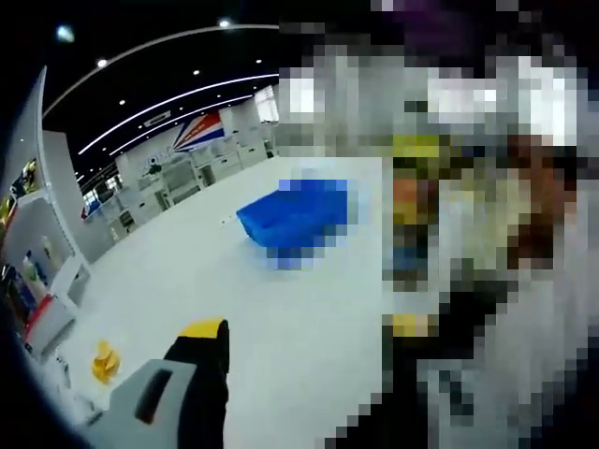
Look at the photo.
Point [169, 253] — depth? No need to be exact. About 50 centimetres
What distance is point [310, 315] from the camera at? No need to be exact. About 27 centimetres
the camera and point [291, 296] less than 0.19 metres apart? No
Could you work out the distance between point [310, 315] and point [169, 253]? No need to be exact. About 49 centimetres
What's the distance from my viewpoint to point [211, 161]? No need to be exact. About 214 centimetres
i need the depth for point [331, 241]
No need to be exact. About 41 centimetres
